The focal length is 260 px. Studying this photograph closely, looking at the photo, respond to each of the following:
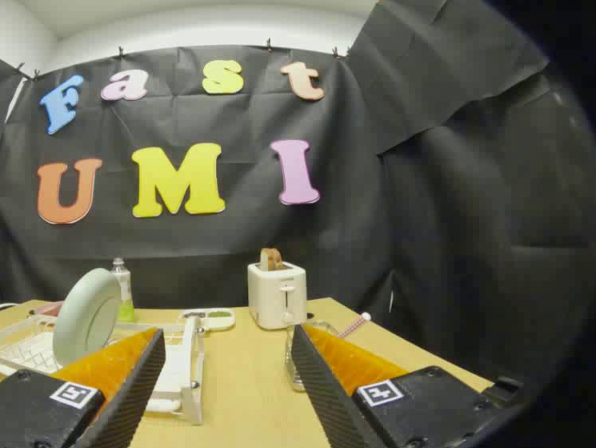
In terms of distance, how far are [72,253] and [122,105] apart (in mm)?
744

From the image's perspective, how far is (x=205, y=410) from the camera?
228 millimetres

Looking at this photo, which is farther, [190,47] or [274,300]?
[190,47]

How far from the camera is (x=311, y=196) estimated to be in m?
1.013

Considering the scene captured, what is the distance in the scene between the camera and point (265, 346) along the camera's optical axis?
0.486m

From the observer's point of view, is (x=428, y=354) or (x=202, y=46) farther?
(x=202, y=46)

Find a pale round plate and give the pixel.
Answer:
(86, 316)

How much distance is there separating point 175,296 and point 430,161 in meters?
1.085

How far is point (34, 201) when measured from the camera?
61.1cm

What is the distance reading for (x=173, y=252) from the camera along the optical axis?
82.2 centimetres

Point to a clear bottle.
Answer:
(125, 286)

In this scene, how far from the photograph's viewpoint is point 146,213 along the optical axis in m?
0.803

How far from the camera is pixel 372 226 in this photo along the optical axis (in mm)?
1061

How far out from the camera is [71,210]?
2.255ft

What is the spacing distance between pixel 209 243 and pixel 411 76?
110.7 centimetres

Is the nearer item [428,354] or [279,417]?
[279,417]

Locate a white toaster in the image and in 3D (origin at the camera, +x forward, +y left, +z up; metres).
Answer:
[278, 294], at (0.581, 0.041, -0.187)

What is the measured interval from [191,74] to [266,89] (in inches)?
13.76

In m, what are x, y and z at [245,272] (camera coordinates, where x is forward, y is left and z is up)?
(0.904, 0.186, -0.199)

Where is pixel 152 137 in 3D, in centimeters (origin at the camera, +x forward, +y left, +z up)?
(83.3, 54.2, 39.8)

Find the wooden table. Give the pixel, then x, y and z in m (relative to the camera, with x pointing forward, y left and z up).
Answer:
(239, 408), at (0.248, 0.055, -0.277)

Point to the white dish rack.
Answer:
(31,345)

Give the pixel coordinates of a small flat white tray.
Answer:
(209, 319)
